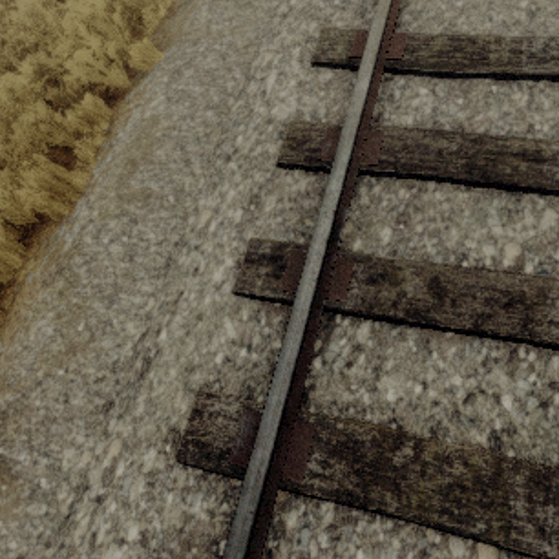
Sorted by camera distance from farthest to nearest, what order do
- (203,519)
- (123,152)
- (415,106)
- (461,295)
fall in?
(123,152)
(415,106)
(461,295)
(203,519)

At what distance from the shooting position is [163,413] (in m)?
3.28

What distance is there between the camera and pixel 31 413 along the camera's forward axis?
3.57m

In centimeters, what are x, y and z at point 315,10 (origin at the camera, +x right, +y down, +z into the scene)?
(29, -224, 471)

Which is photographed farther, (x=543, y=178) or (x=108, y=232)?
(x=108, y=232)

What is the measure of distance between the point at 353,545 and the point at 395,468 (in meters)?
0.40

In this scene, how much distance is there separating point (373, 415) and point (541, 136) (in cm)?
211

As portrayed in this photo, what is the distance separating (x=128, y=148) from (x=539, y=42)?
3115 millimetres

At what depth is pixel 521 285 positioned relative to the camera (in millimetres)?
3222

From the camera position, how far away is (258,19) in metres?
5.00

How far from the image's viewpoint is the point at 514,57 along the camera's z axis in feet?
13.2

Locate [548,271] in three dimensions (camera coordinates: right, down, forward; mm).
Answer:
(1491, -57, 3294)

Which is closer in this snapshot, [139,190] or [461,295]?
[461,295]

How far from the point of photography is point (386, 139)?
3856 mm

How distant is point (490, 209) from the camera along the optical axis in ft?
11.6

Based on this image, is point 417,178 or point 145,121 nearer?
point 417,178

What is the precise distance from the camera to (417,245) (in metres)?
3.50

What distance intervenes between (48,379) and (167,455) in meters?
1.03

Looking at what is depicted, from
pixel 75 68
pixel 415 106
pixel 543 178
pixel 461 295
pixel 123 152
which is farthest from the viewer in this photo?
pixel 75 68

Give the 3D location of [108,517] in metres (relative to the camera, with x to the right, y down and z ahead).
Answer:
(-0.88, 1.21, 3.08)

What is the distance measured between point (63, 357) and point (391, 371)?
2043 mm

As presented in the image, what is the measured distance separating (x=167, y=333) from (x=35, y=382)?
0.90m

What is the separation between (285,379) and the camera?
3.00 metres
